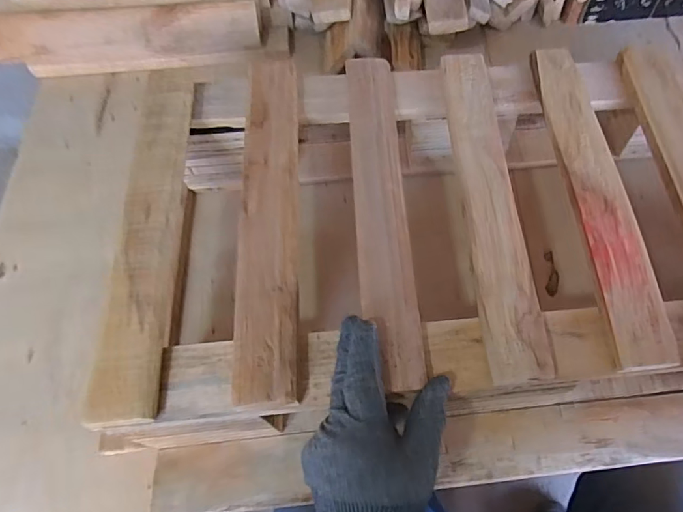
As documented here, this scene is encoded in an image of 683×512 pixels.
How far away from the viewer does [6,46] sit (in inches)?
28.62

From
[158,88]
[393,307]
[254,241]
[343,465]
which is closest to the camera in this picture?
[343,465]

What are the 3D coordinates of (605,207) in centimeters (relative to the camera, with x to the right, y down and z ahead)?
(24.3, -4.5, 41.4)

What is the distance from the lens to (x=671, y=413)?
435 mm

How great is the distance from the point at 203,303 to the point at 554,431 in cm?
39.2

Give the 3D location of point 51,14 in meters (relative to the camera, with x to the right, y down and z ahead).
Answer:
(-0.374, -0.319, 0.719)

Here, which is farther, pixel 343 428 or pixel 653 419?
pixel 653 419

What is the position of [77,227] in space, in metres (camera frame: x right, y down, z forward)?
(-0.299, -0.032, 0.619)

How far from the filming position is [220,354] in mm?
401

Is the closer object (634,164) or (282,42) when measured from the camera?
(634,164)

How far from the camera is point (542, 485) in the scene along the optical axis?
0.943 metres

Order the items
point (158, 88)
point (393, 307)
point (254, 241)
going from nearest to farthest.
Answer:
point (393, 307) → point (254, 241) → point (158, 88)

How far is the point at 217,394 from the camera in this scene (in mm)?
387

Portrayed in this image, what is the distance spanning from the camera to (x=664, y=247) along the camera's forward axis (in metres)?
0.554

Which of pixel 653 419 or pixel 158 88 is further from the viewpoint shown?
pixel 158 88

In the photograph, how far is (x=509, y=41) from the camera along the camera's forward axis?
27.76 inches

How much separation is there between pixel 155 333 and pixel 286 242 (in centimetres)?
12.2

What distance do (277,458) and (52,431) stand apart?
22.7 centimetres

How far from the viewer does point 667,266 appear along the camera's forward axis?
554mm

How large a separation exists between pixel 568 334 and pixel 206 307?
37.8 centimetres

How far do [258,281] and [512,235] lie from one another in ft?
0.719

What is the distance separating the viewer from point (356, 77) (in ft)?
1.651

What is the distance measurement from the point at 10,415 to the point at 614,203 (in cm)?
61.0
